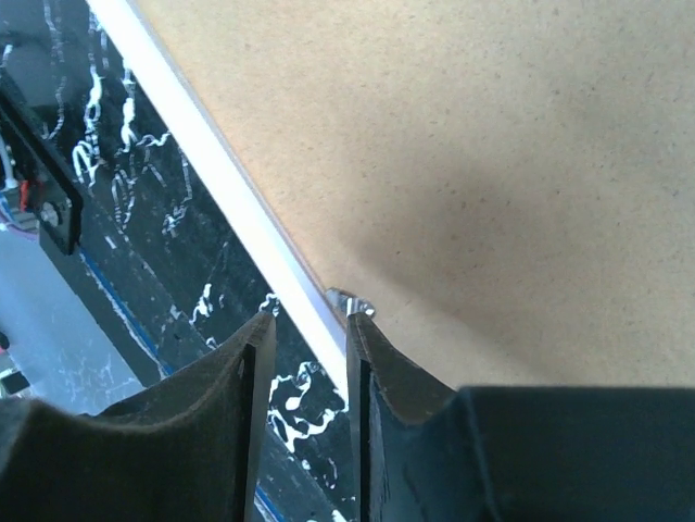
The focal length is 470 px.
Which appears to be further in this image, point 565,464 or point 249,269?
point 249,269

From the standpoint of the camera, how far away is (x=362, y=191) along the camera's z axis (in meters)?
0.164

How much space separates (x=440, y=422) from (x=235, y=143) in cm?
17.4

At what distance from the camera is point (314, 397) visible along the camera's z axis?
242 mm

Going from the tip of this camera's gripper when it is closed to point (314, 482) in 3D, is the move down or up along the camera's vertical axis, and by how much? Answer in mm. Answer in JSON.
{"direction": "down", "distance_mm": 110}

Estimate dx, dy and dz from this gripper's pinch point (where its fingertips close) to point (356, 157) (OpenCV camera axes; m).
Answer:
(0.016, -0.054, 0.012)

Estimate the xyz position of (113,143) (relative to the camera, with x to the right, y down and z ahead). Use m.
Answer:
(-0.141, -0.071, 0.277)

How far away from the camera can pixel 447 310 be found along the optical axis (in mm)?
160

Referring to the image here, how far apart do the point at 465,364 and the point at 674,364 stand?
2.37 inches

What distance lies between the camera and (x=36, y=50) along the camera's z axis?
0.973 feet

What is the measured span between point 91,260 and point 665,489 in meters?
0.401

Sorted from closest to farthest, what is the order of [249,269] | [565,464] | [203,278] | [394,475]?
[565,464] → [394,475] → [249,269] → [203,278]

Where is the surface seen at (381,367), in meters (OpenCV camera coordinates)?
(0.007, 0.021, 0.095)

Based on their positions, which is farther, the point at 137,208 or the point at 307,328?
the point at 137,208

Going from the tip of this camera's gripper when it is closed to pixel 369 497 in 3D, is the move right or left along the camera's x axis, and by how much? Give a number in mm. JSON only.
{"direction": "right", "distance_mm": 18}

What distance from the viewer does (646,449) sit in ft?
0.104

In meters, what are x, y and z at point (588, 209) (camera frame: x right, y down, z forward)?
(0.062, -0.013, 0.123)

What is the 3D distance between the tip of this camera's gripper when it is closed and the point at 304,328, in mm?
50

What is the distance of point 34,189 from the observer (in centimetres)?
36.8

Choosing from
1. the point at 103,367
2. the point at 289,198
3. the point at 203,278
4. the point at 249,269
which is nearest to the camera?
the point at 289,198

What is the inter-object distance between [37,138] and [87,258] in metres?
0.096

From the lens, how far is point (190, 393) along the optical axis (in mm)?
80

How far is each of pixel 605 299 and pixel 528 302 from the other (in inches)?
0.82

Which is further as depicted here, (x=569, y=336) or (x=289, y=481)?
(x=289, y=481)

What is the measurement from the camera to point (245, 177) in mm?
193

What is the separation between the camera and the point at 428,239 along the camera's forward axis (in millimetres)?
155

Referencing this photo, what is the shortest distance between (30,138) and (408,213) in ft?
1.091
